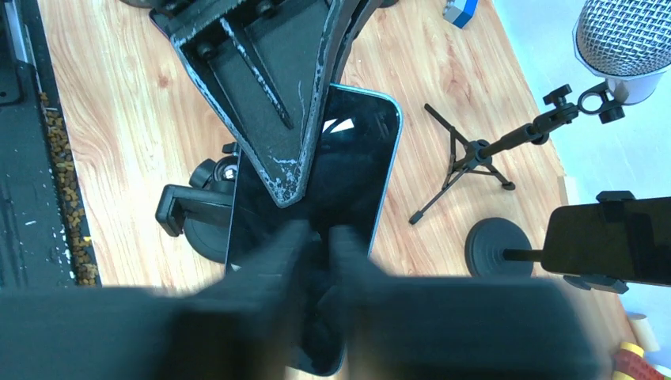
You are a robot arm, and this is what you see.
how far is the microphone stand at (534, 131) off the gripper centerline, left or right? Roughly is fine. The left/right gap between the gripper fingers and the microphone stand measures 228 millimetres to the right.
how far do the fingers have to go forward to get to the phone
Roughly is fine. Projected onto the approach axis, the distance from the fingertips to the phone comes to 27 millimetres.
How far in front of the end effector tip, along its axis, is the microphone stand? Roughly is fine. For the fingertips to be even with the microphone stand, the arm must advance 205 millimetres.
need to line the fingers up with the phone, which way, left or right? To line up with the phone, the gripper must shift right.
